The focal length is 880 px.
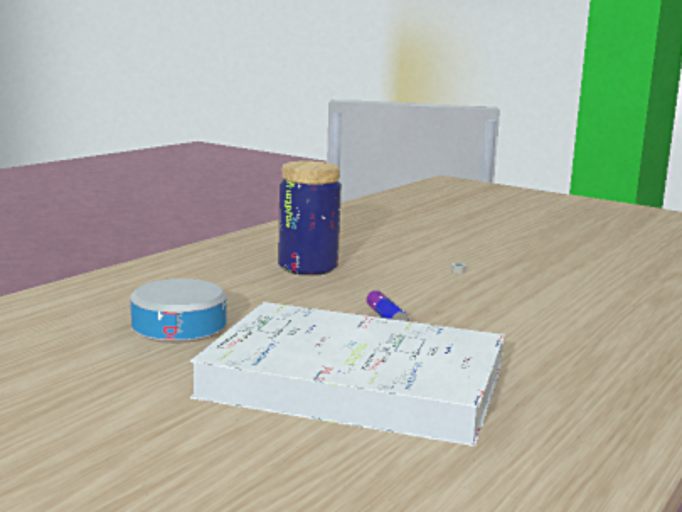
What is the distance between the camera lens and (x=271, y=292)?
919mm

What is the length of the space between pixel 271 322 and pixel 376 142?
4.841 ft

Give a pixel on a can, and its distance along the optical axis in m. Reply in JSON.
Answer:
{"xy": [179, 310], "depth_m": 0.760}

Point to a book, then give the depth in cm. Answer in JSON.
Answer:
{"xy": [354, 371], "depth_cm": 65.0}

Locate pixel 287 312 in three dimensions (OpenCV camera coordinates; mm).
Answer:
(-47, 49, 769)

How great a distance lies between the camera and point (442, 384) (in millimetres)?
632

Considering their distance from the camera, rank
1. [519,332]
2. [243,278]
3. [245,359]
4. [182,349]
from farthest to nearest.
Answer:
[243,278]
[519,332]
[182,349]
[245,359]

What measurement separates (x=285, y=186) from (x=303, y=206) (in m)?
0.031

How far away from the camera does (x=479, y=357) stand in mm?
684

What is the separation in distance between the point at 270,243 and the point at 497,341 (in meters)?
0.451

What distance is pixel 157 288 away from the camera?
0.804m

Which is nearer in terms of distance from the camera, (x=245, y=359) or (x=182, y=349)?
(x=245, y=359)

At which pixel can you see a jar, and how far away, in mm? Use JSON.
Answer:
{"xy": [309, 218], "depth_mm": 955}

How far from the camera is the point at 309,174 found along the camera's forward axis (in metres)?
0.945

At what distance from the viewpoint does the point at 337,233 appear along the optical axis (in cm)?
98.3

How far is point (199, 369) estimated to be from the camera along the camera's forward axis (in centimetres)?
65.9

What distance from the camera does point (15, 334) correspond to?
2.554 ft

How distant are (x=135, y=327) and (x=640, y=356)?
450 mm

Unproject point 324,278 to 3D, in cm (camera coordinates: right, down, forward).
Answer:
(-1.9, 2.5, 97.1)
